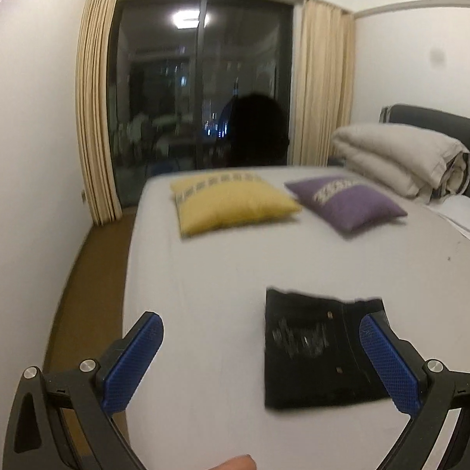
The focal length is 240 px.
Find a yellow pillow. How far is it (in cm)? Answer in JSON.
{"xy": [224, 198], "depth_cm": 84.9}
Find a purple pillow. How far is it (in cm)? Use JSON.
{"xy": [344, 202], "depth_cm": 89.9}
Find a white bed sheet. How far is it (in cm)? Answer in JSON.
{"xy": [413, 271], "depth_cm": 68.8}
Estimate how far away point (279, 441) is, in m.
0.30
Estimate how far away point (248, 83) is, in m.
2.48
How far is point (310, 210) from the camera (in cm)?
106.0
